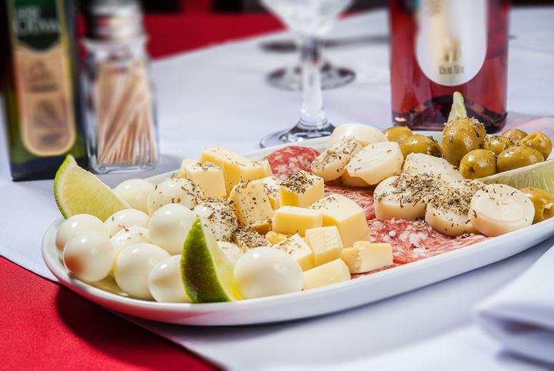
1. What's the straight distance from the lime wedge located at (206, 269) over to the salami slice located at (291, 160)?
6.4 inches
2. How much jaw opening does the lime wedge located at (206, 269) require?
0.8 inches
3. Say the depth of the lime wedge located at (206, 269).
15.7 inches
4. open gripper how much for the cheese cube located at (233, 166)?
0.8 inches
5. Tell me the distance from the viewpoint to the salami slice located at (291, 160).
21.7 inches
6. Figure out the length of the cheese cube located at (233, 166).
1.3 inches
